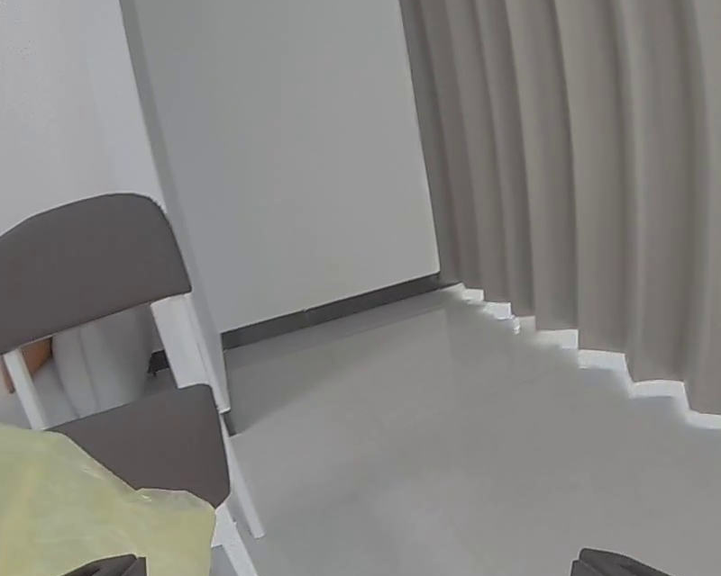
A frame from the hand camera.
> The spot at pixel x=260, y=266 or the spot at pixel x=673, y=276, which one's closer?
the spot at pixel x=673, y=276
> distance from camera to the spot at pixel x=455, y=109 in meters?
1.93 metres
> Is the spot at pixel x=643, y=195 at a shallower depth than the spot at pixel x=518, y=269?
yep
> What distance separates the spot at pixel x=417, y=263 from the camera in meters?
2.36 metres
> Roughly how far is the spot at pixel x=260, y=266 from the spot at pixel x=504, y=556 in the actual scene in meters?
1.64 metres
